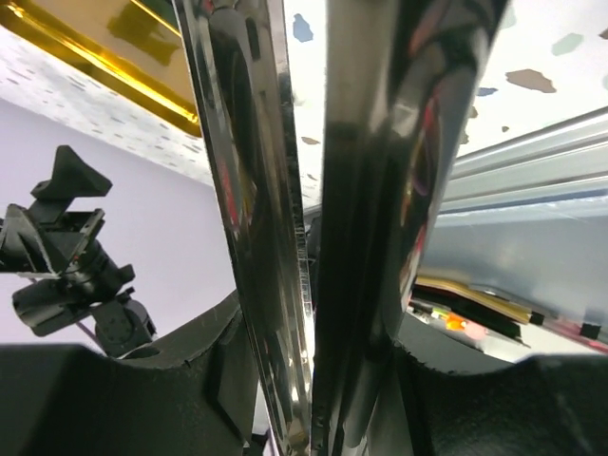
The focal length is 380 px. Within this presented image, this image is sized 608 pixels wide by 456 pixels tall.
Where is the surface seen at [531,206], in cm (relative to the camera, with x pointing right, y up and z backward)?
(15.6, 1.9, -26.2)

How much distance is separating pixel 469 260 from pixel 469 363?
52.1 cm

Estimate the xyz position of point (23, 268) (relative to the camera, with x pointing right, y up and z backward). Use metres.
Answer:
(-0.306, -0.037, -0.391)

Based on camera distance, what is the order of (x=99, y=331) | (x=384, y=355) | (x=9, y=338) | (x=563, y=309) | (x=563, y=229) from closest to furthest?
(x=384, y=355), (x=563, y=229), (x=99, y=331), (x=563, y=309), (x=9, y=338)

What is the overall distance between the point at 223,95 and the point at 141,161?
82.8cm

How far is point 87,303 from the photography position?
50.2 cm

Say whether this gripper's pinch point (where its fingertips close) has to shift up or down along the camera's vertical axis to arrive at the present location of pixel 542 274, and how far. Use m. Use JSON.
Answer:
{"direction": "down", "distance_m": 0.029}

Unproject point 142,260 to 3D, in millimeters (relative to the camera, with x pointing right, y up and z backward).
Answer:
(-363, -58, -797)

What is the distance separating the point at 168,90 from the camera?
32.3 cm

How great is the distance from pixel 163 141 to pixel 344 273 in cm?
53.2

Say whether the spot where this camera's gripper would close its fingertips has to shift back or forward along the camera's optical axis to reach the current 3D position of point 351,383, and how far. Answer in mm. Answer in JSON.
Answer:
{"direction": "back", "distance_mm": 73}

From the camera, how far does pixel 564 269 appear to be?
1.242ft

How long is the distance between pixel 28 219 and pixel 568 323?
2.818ft

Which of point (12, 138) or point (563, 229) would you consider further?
point (12, 138)

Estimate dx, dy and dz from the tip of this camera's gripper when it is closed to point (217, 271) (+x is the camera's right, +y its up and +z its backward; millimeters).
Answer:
(-211, -66, -691)

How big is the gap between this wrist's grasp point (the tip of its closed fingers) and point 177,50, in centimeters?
18.7

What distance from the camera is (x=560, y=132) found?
176mm

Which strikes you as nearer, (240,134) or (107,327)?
(240,134)

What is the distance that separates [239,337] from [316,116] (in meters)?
0.207

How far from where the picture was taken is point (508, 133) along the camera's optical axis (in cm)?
19.5

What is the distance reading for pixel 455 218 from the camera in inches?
13.88

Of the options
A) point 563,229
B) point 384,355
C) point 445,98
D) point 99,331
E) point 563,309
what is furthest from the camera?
point 563,309

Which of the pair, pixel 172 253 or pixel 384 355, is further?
pixel 172 253

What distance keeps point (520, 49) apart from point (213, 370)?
0.153 metres

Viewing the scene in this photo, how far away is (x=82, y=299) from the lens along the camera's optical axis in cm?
49.6

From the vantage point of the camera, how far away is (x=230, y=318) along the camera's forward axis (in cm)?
9.4

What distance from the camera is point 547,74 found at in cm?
14.5
